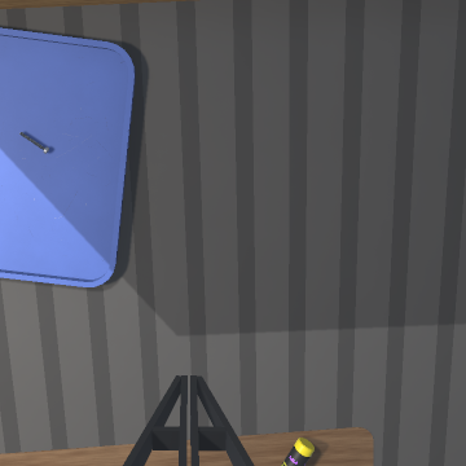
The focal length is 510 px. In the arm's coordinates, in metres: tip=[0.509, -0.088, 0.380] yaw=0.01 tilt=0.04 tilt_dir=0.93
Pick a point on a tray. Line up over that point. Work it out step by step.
Tray: at (8, 176)
Going straight down, the gripper lands at: (180, 215)
Offset right in the image ~ -0.150 m
Offset up in the image ~ 0.035 m
Image right, in the arm's axes = (cos(yaw), sin(yaw)) = (cos(0.01), sin(0.01)) = (1.000, 0.010)
Image up, in the arm's axes = (-sin(yaw), cos(yaw)) = (-0.010, 1.000)
Move = offset right * image right + offset up * image up = -0.150 * (1.000, 0.010) + 0.035 * (-0.010, 1.000) = (-0.150, 0.034) m
Goal = tip + move = (0.509, -0.088) + (-0.150, 0.034) = (0.359, -0.054) m
Length of the move = sqrt((-0.150)**2 + 0.034**2) = 0.154 m
Lined up before the move (within 0.02 m)? 0.154 >= 0.02, so no
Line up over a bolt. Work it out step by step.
Bolt: at (35, 143)
Going straight down, the gripper lands at: (180, 215)
Offset right in the image ~ -0.123 m
Offset up in the image ~ 0.064 m
Image right, in the arm's axes = (cos(yaw), sin(yaw)) = (cos(0.01), sin(0.01)) = (1.000, 0.010)
Image up, in the arm's axes = (-sin(yaw), cos(yaw)) = (-0.010, 1.000)
Move = offset right * image right + offset up * image up = -0.123 * (1.000, 0.010) + 0.064 * (-0.010, 1.000) = (-0.124, 0.063) m
Goal = tip + move = (0.509, -0.088) + (-0.124, 0.063) = (0.385, -0.025) m
Length of the move = sqrt((-0.124)**2 + 0.063**2) = 0.139 m
Lined up before the move (within 0.02 m)? 0.139 >= 0.02, so no
